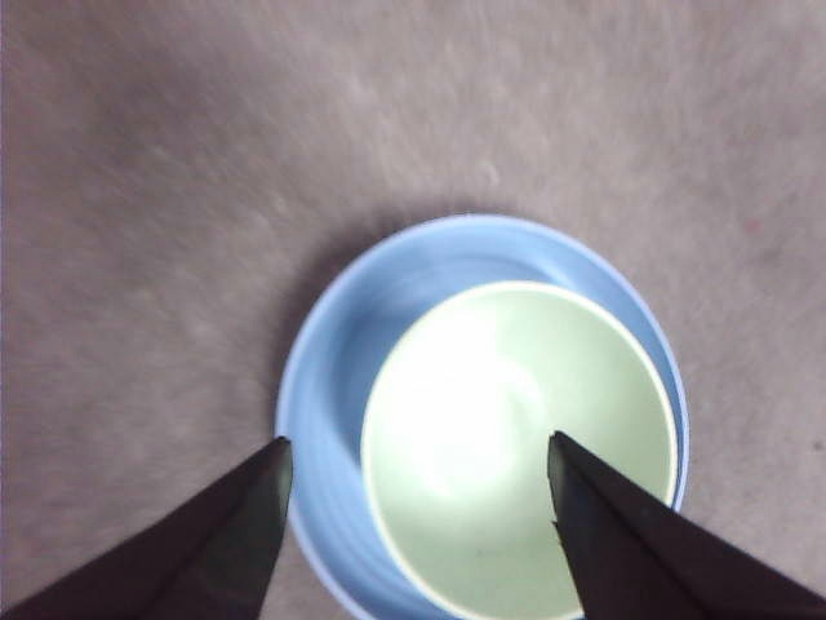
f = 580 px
left/right shift for the blue plate at pixel [443, 257]	9 millimetres to the right.
L/R of the green bowl at pixel [511, 362] w.r.t. gripper	Right.
the blue plate at pixel [443, 257] forward offset from the jaw tips along the gripper's pointing direction	176 millimetres.
